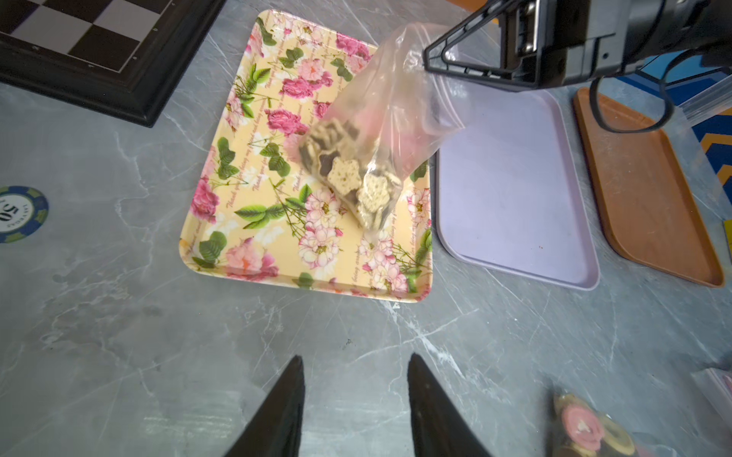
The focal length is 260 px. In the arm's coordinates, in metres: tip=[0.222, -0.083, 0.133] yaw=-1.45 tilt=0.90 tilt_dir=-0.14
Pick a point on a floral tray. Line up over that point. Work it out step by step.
Floral tray: pixel (222, 221)
Spot straight below the gripper: (311, 353)
Gap right in the picture: about -0.080 m
Gap up in the picture: about 0.095 m
Picture right, in the arm's axes = (cos(yaw), sin(yaw)) = (cos(-1.45), sin(-1.45)) = (0.121, -0.993)
Picture up, in the arm's axes = (-sin(yaw), cos(yaw)) = (0.993, 0.121)
Move = gap right * picture right + gap up * picture up = -0.080 * (0.121, -0.993) + 0.095 * (0.993, 0.121) = (0.085, 0.091) m
Target = tip + move = (0.222, -0.083) + (0.085, 0.091) = (0.307, 0.008) m
Distance to move = sqrt(0.085^2 + 0.091^2) = 0.125 m
Lined up already (within 0.02 m)? 0.125 >= 0.02, so no
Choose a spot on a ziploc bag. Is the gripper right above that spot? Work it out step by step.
Ziploc bag: pixel (389, 119)
Spot straight below the gripper: (311, 353)
Gap right in the picture: about 0.043 m
Gap up in the picture: about 0.167 m
Picture right, in the arm's axes = (cos(yaw), sin(yaw)) = (cos(-1.45), sin(-1.45)) = (0.121, -0.993)
Picture up, in the arm's axes = (-sin(yaw), cos(yaw)) = (0.993, 0.121)
Move = gap right * picture right + gap up * picture up = 0.043 * (0.121, -0.993) + 0.167 * (0.993, 0.121) = (0.171, -0.022) m
Target = tip + move = (0.222, -0.083) + (0.171, -0.022) = (0.393, -0.105) m
Distance to move = sqrt(0.171^2 + (-0.022)^2) = 0.172 m
Lined up (within 0.02 m)? 0.172 >= 0.02, so no
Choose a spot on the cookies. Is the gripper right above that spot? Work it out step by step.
Cookies: pixel (347, 174)
Spot straight below the gripper: (311, 353)
Gap right in the picture: about 0.018 m
Gap up in the picture: about 0.136 m
Picture right, in the arm's axes = (cos(yaw), sin(yaw)) = (cos(-1.45), sin(-1.45)) = (0.121, -0.993)
Picture up, in the arm's axes = (-sin(yaw), cos(yaw)) = (0.993, 0.121)
Move = gap right * picture right + gap up * picture up = 0.018 * (0.121, -0.993) + 0.136 * (0.993, 0.121) = (0.137, -0.001) m
Target = tip + move = (0.222, -0.083) + (0.137, -0.001) = (0.359, -0.084) m
Distance to move = sqrt(0.137^2 + (-0.001)^2) = 0.137 m
Lined up (within 0.02 m)? 0.137 >= 0.02, so no
